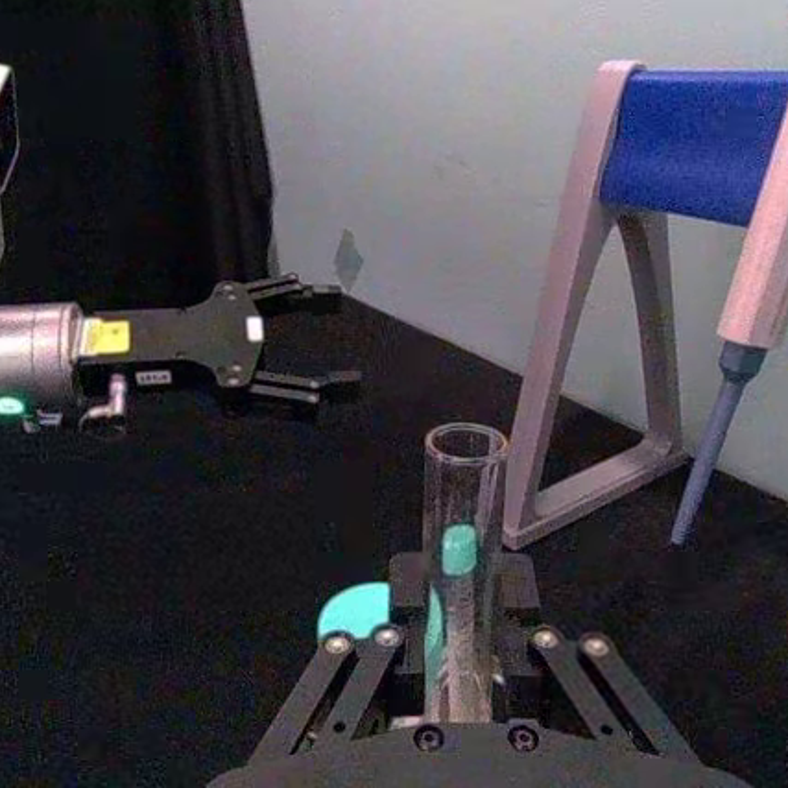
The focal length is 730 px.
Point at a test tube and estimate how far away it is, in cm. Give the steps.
Location: (458, 510)
Endpoints: (427, 572), (496, 573)
Size in pixels = √((496 − 427)² + (573 − 572)²) = 69 px
Physical size ≈ 1.3 cm
Distance = focal length × physical size / size in pixels = 730 × 1.3 / 69 = 13.8 cm
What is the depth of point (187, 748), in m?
0.310
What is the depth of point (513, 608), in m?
0.144
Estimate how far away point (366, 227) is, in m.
0.836
